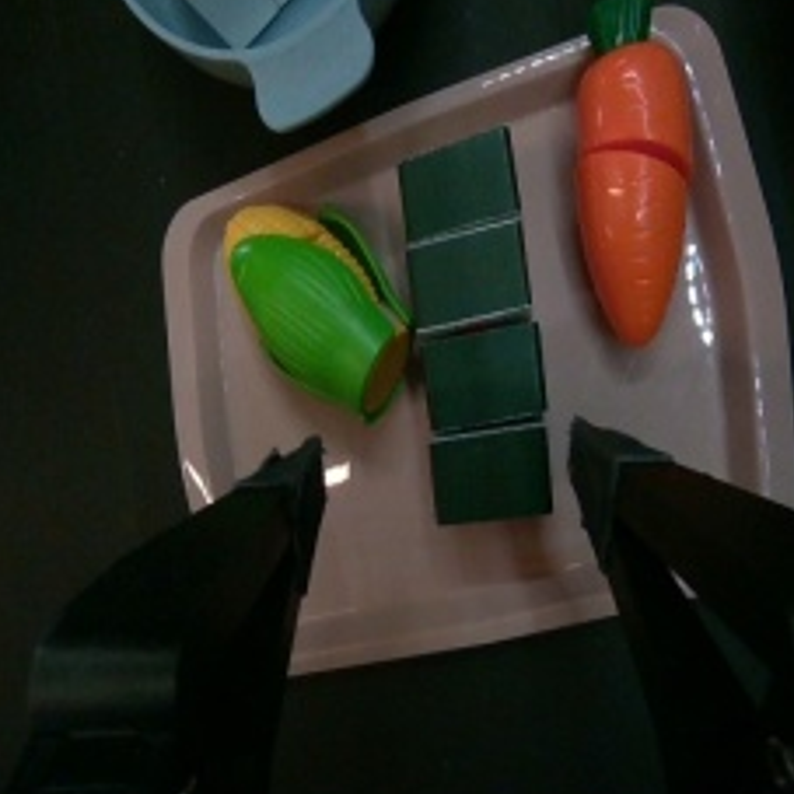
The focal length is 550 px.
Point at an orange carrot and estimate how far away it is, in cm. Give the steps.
Position in the image: (631, 162)
Edge pixels: (579, 165), (690, 170)
Span in the image = sqrt((690 - 579)^2 + (170 - 165)^2) = 111 px
True span: about 3.4 cm
Depth = focal length * true span / span in the image = 550 * 3.4 / 111 = 16.8 cm
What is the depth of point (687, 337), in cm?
19.6
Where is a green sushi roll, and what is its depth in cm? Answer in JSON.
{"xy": [313, 306], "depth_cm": 18.1}
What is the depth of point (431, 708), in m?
0.213
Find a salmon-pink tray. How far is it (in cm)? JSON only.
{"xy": [348, 533], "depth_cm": 21.9}
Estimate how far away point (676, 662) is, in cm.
10.7
